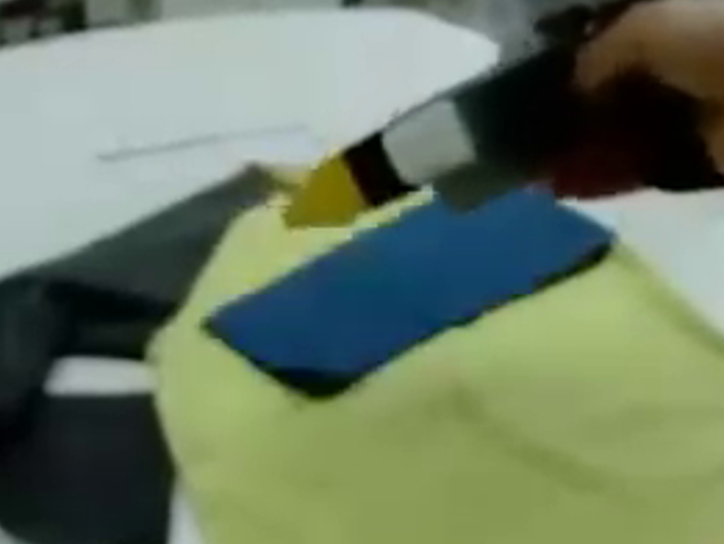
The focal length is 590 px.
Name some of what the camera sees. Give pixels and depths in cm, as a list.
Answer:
- yellow garment [492, 478]: 25.0 cm
- dark template [67, 401]: 25.9 cm
- blue sleeve [409, 281]: 36.2 cm

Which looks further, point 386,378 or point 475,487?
point 386,378

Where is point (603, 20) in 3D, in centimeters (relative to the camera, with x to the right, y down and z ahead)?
(7.8, -8.3, 16.8)

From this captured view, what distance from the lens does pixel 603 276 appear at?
39.9cm

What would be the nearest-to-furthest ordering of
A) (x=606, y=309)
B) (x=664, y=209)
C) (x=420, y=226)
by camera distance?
1. (x=606, y=309)
2. (x=420, y=226)
3. (x=664, y=209)

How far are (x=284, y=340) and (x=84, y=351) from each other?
0.109 m

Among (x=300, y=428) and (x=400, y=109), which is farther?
(x=400, y=109)

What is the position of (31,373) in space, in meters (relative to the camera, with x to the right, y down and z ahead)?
(-0.166, 0.048, 0.261)

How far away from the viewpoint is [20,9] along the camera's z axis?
12.415ft

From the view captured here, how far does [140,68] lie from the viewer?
73.5 centimetres

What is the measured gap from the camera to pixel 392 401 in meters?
0.285

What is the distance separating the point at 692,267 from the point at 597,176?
0.293 meters

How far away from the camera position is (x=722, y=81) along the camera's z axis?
6.06 inches

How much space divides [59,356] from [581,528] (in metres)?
0.273

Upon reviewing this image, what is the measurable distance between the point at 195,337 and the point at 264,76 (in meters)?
0.500

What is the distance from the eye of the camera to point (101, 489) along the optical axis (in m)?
0.222

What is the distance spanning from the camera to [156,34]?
0.913 meters

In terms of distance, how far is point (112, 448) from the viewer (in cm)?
24.2
